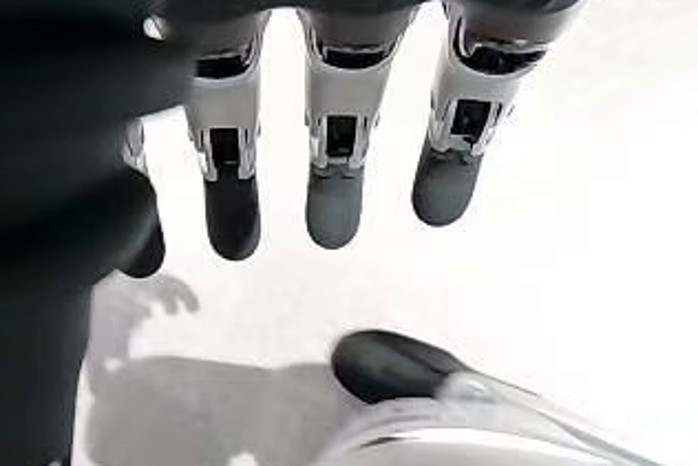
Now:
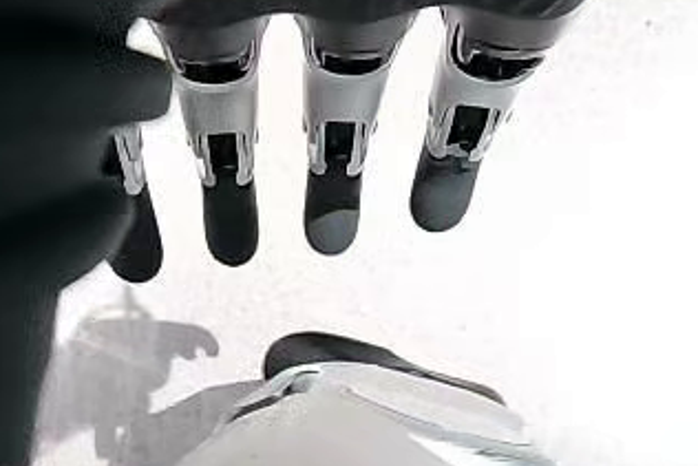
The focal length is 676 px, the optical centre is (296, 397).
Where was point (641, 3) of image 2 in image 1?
out of view
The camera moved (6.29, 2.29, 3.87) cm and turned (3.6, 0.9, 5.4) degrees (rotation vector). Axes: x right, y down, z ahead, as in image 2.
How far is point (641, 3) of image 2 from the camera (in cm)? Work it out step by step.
In image 1: out of view, so can't triangulate
Estimated depth ≈ 50.1 cm
